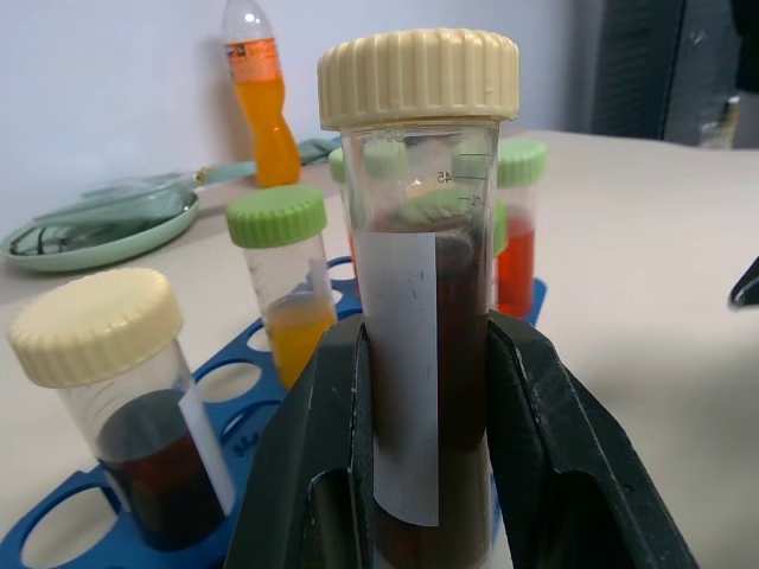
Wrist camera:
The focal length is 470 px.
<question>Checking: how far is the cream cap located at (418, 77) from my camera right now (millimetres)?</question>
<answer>68</answer>
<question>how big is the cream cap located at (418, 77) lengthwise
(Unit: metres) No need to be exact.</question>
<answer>0.03</answer>
